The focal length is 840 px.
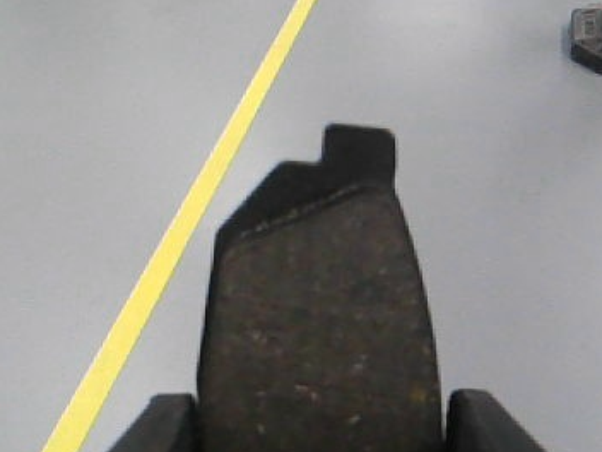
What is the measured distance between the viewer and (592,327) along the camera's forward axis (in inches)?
62.18

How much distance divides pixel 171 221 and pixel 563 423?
0.89 meters

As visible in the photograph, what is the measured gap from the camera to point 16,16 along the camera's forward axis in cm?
256.1

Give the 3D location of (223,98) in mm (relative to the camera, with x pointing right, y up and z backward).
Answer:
(-200, 328, -2190)

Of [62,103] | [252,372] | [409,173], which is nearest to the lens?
[252,372]

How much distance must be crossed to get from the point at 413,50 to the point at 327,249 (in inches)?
91.53

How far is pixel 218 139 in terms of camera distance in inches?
80.67

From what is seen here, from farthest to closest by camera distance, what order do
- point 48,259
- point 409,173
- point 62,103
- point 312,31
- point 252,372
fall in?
point 312,31 → point 62,103 → point 409,173 → point 48,259 → point 252,372

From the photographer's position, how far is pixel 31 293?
165.2 cm

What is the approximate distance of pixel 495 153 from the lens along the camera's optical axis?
78.82 inches

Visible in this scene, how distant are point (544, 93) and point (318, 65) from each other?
1.989ft

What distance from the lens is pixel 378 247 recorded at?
5.47 inches

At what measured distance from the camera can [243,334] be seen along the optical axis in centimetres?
12.7

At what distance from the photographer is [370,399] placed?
0.12 metres

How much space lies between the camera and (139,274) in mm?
1687

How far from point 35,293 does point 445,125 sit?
1051 millimetres

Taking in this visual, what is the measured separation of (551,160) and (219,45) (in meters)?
0.99

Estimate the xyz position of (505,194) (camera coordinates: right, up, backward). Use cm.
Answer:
(45.7, 7.0, -188.3)

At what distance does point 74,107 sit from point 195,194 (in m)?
0.49

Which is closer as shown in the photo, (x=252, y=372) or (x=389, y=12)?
(x=252, y=372)

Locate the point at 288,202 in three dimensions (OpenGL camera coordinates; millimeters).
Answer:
(-2, 4, -145)

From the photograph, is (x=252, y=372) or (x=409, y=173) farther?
(x=409, y=173)

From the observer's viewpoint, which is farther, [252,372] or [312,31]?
[312,31]
